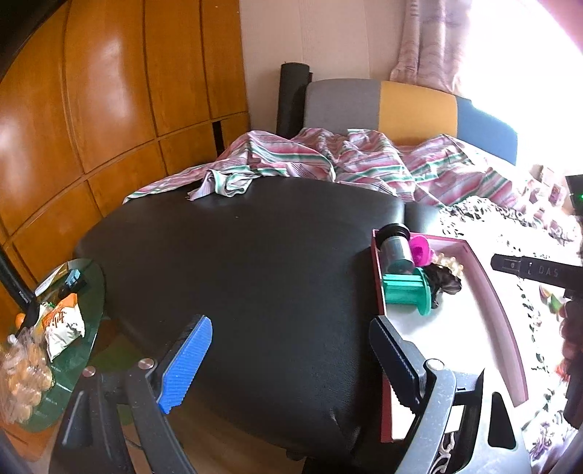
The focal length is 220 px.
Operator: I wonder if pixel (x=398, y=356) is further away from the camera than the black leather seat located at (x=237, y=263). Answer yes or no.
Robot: no
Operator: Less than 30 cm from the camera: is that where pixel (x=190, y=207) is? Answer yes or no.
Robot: no
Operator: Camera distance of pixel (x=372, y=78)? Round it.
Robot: It's about 88 cm away.
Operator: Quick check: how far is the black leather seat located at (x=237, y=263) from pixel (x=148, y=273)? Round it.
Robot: roughly 17 cm
